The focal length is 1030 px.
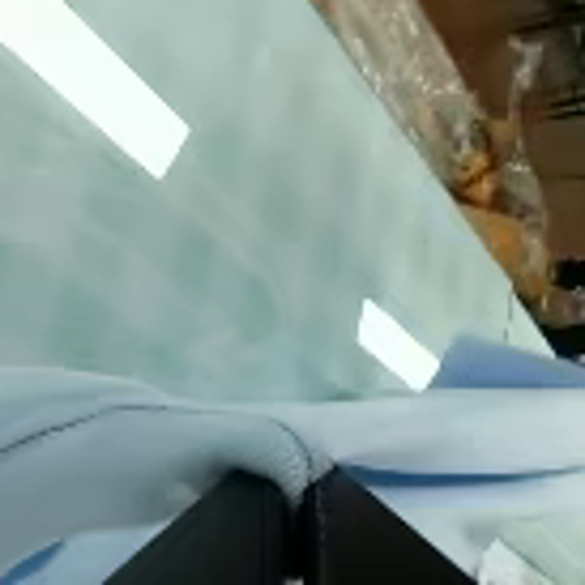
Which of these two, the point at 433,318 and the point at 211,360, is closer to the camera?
the point at 211,360

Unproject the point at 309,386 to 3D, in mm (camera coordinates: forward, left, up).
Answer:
(722, -12, -66)

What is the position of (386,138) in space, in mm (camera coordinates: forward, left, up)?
(844, -77, 126)

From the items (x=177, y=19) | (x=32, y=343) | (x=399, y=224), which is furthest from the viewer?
(x=399, y=224)

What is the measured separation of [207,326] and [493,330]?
49.8cm

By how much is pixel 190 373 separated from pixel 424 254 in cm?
35.9

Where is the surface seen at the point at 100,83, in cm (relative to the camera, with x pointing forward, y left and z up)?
(55.0, 10.2, 11.1)

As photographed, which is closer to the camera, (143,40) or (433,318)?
(143,40)

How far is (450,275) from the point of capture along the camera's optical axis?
3.138 ft

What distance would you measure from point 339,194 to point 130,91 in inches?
9.42

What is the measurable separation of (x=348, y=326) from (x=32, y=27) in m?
0.351

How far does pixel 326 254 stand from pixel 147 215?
0.204 meters

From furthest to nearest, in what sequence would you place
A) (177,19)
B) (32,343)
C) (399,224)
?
(399,224) > (177,19) > (32,343)

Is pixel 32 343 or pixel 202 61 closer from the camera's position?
pixel 32 343

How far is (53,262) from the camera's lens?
512 mm

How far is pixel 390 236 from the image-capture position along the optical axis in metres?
0.846

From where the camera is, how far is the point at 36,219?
50.5 cm

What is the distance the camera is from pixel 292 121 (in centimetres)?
71.6

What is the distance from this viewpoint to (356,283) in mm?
789

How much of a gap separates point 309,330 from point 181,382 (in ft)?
0.496

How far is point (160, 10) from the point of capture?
1.954 ft

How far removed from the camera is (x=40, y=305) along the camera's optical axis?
50.3cm

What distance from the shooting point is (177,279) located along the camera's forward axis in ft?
1.958
